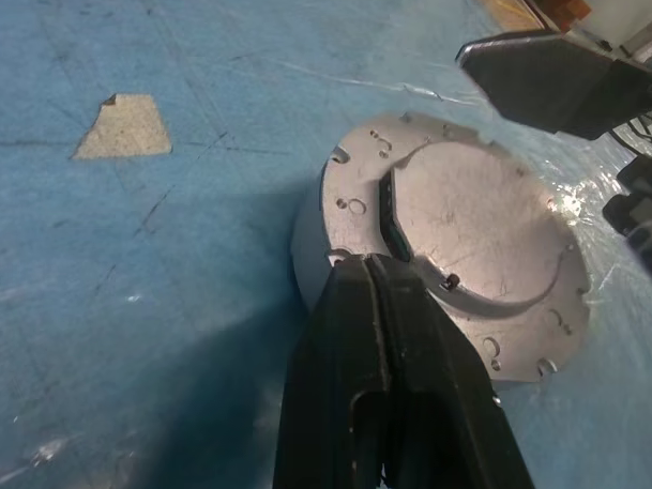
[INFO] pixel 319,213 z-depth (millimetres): 116
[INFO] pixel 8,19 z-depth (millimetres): 124
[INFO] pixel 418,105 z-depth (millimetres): 270
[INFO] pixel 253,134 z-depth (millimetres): 159
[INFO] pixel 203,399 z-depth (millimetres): 99
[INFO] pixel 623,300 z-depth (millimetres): 297
